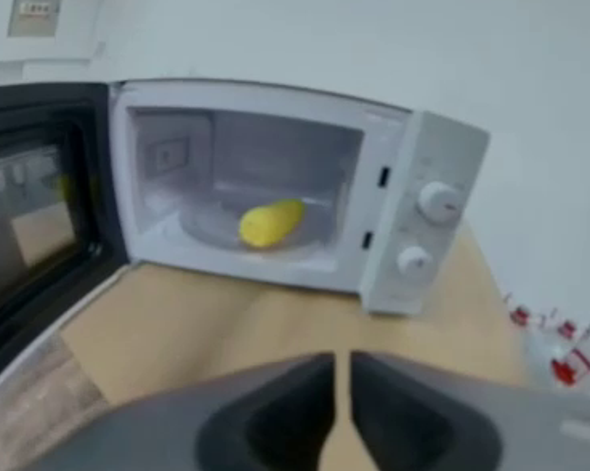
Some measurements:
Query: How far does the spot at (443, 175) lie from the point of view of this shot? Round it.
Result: 8 inches
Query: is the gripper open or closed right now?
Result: it's almost fully closed, with just a thin gap between the fingers.
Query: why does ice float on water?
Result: ice floats because it's less dense than liquid water.
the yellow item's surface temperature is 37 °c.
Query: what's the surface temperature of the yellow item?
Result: 37 °c
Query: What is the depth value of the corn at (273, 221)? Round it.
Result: 12 inches
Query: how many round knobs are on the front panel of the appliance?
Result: there are two round knobs.
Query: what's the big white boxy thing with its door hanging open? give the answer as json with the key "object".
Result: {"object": "microwave"}
